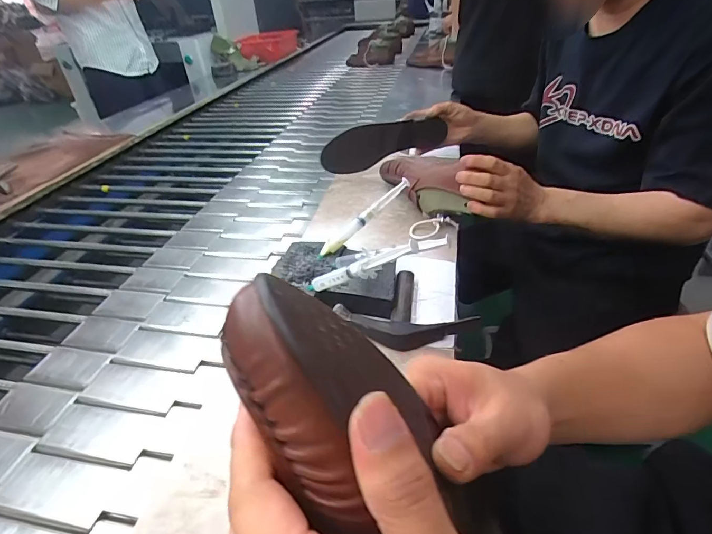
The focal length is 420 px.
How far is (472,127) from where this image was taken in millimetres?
875

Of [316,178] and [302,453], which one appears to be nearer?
[302,453]

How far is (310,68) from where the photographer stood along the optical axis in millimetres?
2176

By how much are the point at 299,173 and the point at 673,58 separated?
0.754 m

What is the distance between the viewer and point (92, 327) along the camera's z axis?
2.061 ft

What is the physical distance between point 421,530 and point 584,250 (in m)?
0.798

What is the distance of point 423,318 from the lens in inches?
20.19

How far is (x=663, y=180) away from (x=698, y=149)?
0.057 metres

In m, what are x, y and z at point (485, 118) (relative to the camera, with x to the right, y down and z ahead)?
(0.276, -0.316, 0.887)

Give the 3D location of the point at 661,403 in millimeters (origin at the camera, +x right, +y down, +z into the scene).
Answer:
(248, 110, 337)

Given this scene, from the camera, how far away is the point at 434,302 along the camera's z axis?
53.9 cm

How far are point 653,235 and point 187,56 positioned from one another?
2.125m

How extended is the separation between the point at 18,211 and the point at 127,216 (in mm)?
279

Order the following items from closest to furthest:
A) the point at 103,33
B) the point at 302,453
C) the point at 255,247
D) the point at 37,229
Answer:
the point at 302,453 < the point at 255,247 < the point at 37,229 < the point at 103,33

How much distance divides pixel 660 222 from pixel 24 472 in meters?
0.867

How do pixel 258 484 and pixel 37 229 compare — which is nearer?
pixel 258 484

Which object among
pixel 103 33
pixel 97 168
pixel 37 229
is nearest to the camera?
pixel 37 229

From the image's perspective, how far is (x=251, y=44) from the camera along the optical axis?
2175 mm

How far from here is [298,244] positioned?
61.0 cm

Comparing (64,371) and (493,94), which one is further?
(493,94)

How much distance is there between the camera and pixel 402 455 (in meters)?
0.140

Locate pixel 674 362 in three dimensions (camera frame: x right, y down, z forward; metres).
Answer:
(0.267, 0.080, 0.347)

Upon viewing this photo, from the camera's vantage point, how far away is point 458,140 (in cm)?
88.6
